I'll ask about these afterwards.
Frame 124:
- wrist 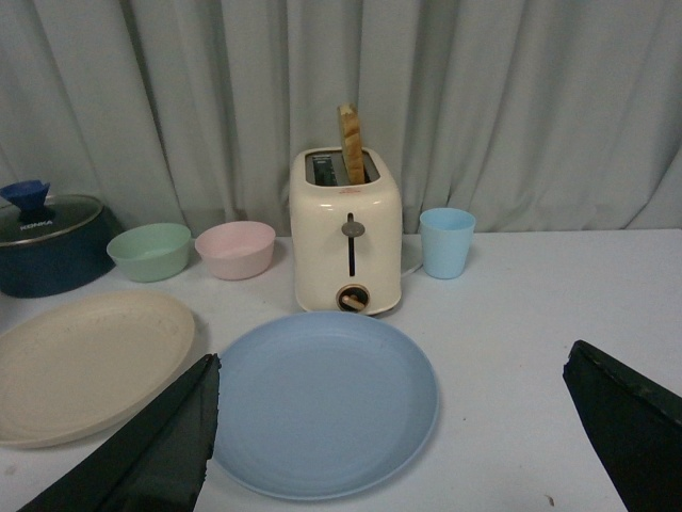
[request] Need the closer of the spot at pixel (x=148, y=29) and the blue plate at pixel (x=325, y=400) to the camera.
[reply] blue plate at pixel (x=325, y=400)
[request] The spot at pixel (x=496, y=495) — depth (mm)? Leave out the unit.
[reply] 332
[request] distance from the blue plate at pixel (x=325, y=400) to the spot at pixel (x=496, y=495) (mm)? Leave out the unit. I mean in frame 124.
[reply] 167
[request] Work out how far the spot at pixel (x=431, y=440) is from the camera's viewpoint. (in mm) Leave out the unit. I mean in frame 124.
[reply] 376
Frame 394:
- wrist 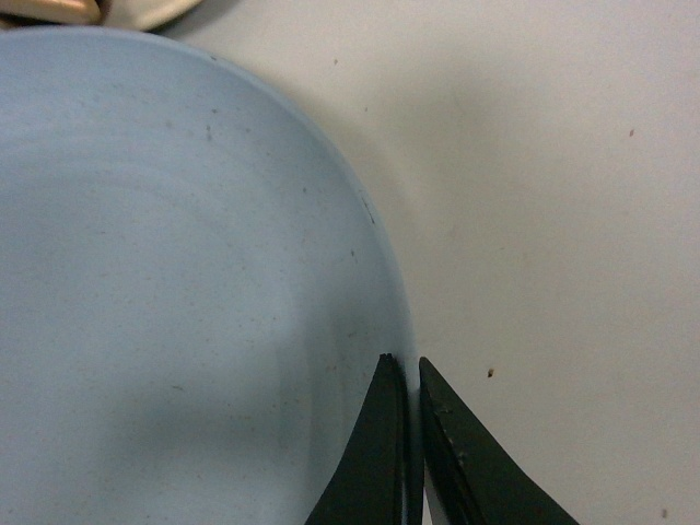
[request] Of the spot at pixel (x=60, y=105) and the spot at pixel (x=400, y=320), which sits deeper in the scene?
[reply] spot at pixel (x=60, y=105)
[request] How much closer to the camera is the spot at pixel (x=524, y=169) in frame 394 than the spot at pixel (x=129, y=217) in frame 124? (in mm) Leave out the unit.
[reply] 547
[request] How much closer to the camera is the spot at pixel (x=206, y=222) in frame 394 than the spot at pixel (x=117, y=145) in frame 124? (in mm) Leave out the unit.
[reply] 489
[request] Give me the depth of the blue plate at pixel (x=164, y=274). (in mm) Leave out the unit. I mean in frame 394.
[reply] 128
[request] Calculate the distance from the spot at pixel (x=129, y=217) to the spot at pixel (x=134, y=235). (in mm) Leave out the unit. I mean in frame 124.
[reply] 54
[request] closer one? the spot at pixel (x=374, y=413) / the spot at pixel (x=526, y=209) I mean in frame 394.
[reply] spot at pixel (x=374, y=413)
